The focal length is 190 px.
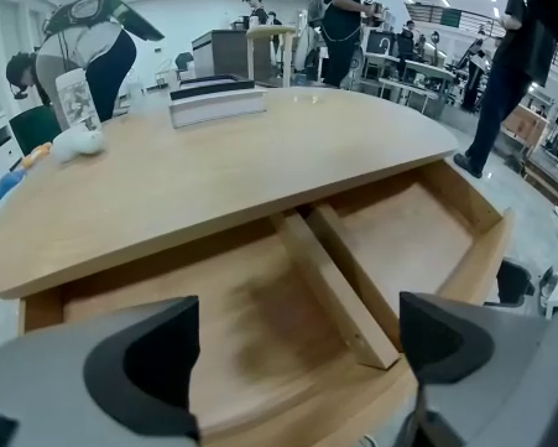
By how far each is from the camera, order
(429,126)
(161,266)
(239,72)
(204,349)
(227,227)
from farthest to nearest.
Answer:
(239,72)
(429,126)
(161,266)
(204,349)
(227,227)

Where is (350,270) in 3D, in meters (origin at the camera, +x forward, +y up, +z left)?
(0.172, -0.047, -0.069)

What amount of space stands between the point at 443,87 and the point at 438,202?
10.885 ft

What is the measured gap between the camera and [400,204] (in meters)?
0.293

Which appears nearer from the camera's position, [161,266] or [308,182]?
[308,182]

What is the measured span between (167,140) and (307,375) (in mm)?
327

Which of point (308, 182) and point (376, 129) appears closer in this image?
point (308, 182)

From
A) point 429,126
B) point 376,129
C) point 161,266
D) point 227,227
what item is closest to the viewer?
point 227,227

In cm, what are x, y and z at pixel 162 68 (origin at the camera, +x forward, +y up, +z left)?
(355.6, 386.2, 314.4)

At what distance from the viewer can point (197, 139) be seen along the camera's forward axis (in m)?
0.227

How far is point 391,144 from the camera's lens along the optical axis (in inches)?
8.81

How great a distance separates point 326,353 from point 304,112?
370 mm

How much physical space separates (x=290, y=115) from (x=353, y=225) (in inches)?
8.46

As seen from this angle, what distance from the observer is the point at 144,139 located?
242 mm

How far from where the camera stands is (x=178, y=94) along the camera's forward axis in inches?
10.06

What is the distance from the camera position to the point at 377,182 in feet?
1.056

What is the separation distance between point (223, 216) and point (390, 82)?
79.59 inches

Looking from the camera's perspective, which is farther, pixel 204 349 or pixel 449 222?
pixel 449 222

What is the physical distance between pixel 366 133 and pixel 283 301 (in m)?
0.265

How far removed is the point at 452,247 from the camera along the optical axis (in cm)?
24.3

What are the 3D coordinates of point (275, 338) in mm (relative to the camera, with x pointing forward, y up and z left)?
(177, -117, 6)

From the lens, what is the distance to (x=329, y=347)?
170 mm

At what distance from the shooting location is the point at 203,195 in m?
0.150
